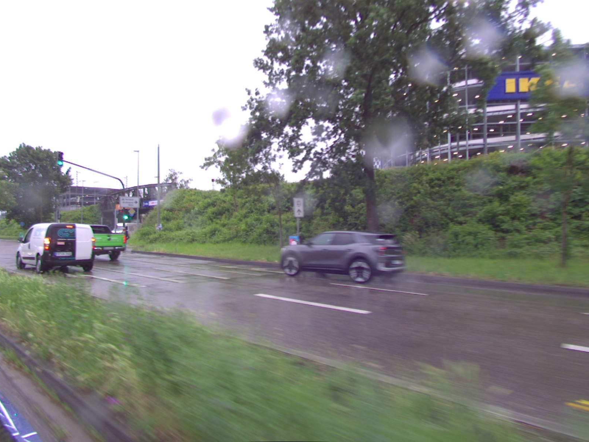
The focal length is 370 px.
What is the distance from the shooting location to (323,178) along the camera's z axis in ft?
61.3

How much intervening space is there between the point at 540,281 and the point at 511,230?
9741 mm

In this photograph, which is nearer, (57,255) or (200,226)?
(57,255)

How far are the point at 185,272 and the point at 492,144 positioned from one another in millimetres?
58193

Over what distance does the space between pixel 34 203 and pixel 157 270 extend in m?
67.6

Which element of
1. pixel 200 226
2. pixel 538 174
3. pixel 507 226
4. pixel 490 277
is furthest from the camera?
pixel 200 226

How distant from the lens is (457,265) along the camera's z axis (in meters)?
14.6

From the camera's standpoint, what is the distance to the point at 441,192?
960 inches

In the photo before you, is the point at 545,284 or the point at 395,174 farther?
the point at 395,174

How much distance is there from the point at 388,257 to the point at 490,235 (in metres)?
10.5

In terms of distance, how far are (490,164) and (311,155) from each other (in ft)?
43.8

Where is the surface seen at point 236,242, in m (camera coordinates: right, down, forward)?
(-4.33, 1.59, 27.43)

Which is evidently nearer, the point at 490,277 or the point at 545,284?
the point at 545,284

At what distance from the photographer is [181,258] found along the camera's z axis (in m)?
21.9

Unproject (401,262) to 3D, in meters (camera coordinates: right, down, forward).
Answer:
(2.98, 1.12, 10.24)

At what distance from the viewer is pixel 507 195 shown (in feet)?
69.6

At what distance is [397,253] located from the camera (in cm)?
1033

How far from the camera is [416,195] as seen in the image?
25.2 m

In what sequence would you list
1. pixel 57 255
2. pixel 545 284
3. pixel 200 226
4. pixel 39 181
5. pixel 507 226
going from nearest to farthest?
pixel 545 284 → pixel 57 255 → pixel 507 226 → pixel 200 226 → pixel 39 181

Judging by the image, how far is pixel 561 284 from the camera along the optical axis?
9.99 metres

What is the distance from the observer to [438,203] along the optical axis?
76.2ft

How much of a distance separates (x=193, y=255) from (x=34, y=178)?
61.2 m

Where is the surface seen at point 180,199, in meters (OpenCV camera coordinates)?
(-15.28, -2.81, 48.89)
